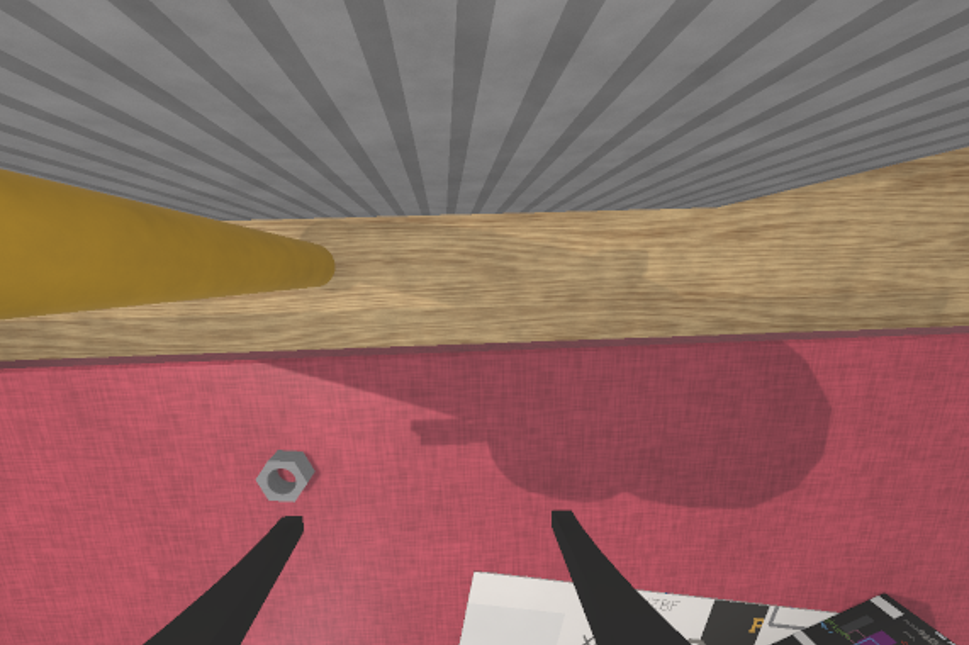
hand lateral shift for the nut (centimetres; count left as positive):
9.7
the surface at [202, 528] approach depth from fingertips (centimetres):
10.1
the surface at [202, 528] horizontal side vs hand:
left
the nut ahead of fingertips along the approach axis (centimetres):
9.6
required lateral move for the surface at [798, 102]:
right
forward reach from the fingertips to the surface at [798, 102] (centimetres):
20.1
